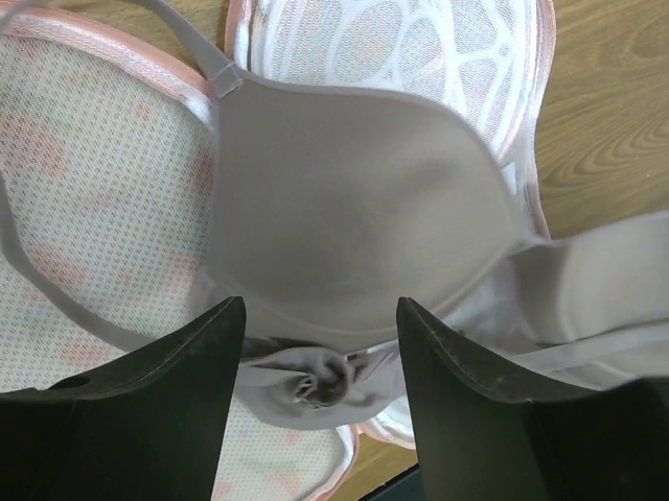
Prompt: Estimate how far from the lens the spot at pixel 35,133 is. (in centimeters) Digits only.
Response: 15.4

Prompt: The spot at pixel 354,104 is how far from the camera? (in centimeters) Digits only.
Response: 16.4

Prompt: Work out how far the spot at pixel 94,23 is from the camera's viewpoint. (in centimeters) Digits only.
Response: 14.7

Prompt: Compute the depth of the spot at pixel 434,94 in camera coordinates. (in centimeters) Digits only.
Response: 21.3

Prompt: Could you estimate how far the spot at pixel 448,280 is from the camera? (in centimeters) Digits only.
Response: 19.4

Prompt: What's the distance from my viewpoint to the spot at pixel 97,296? (in centimeters) Digits only.
Response: 18.3

Prompt: Report the depth value at the spot at pixel 217,354. (in centimeters) Digits only.
Response: 11.4

